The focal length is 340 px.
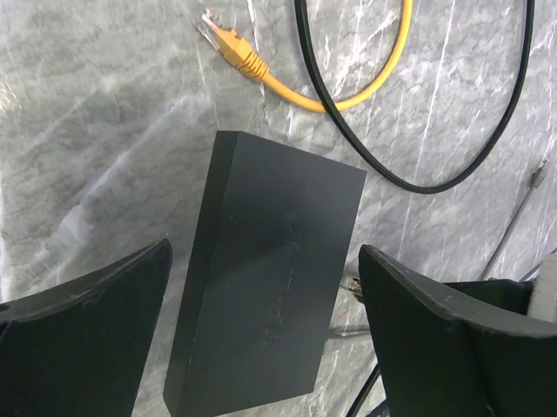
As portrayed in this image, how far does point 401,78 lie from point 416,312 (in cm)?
22.9

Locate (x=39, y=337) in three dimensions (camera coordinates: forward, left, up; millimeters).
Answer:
(69, 49, -26)

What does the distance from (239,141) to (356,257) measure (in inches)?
6.04

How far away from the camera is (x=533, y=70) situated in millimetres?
395

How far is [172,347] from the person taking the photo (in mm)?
196

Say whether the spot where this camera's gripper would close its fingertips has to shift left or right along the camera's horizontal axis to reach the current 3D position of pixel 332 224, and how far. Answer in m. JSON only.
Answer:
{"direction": "right", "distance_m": 0.041}

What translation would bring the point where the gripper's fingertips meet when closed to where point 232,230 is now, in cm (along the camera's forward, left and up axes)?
(2.7, 1.7, 0.7)

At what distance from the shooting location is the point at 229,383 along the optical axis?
7.61 inches

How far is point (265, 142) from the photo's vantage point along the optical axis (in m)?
0.177

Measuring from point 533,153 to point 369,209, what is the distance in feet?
1.054

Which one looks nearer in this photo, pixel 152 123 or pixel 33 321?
pixel 33 321

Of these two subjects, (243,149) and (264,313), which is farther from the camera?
(264,313)

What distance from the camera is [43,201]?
0.148m

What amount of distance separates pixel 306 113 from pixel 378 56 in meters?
0.078

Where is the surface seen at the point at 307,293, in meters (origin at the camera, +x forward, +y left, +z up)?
(0.215, -0.019, -0.052)

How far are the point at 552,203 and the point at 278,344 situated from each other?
0.530 m

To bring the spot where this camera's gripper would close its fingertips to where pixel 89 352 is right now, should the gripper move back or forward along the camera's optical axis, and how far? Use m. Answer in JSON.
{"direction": "back", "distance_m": 0.063}

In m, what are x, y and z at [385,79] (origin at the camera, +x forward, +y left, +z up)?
(0.256, -0.082, 0.099)

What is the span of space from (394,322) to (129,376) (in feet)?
0.283

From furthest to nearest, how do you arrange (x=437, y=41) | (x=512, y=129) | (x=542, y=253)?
(x=542, y=253)
(x=512, y=129)
(x=437, y=41)

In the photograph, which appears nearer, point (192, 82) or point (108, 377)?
point (108, 377)

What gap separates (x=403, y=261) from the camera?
0.315m

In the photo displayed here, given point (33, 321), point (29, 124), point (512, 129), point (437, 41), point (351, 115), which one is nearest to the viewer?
point (33, 321)

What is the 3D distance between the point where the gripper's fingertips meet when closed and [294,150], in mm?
67

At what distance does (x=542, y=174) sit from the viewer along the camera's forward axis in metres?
0.443

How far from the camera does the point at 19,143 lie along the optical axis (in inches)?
5.48

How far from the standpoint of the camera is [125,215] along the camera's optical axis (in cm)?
16.9
